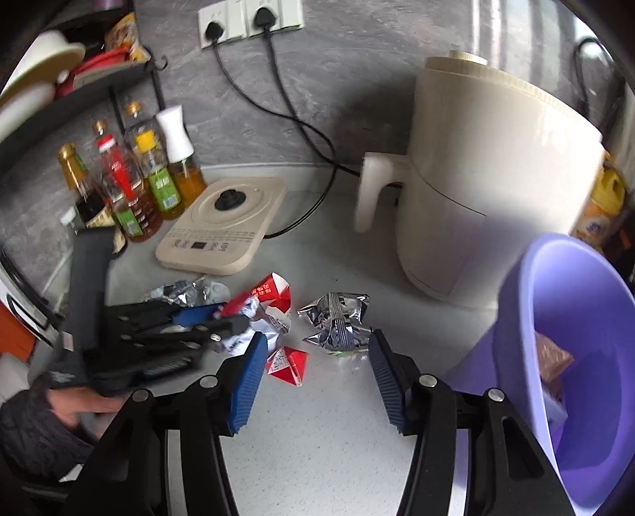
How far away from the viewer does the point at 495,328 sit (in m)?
0.089

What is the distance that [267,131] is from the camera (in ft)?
1.214

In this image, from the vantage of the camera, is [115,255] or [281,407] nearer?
[281,407]

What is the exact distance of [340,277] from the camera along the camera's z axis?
300 mm

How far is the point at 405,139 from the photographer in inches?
13.14

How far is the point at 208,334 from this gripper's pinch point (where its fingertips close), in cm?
8.6

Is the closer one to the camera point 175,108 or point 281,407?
point 281,407

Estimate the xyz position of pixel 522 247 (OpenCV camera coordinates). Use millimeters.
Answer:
(188, -22, 166)

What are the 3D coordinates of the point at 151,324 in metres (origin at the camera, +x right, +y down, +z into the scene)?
(-0.142, 0.045, 0.170)

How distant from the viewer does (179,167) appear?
367mm

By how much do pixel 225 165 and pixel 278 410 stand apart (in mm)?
441

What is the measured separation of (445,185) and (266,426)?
0.264m

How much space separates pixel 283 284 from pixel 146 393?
21.1 cm

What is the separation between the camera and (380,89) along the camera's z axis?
280 millimetres

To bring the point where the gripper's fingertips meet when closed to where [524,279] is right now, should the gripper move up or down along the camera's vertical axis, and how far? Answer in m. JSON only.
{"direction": "up", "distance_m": 0.033}

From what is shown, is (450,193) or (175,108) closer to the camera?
(450,193)

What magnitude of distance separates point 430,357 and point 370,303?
9.2 cm

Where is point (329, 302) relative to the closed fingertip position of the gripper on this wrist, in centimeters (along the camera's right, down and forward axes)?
(1.0, -0.7, 10.9)

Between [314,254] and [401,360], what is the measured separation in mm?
250

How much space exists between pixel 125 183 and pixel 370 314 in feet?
1.407

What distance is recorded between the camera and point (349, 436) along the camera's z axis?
181mm

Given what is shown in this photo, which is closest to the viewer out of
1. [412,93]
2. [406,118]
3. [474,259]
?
[474,259]

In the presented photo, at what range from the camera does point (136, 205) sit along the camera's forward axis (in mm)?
333

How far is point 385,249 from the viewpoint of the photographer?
0.327 meters

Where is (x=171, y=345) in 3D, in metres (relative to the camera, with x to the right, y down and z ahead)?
(-0.092, 0.046, 0.128)

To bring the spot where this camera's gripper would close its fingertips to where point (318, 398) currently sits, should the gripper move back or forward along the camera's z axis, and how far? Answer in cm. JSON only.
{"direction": "forward", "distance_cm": 7.8}

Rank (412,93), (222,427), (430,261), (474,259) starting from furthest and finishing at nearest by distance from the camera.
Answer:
(412,93) > (430,261) > (474,259) > (222,427)
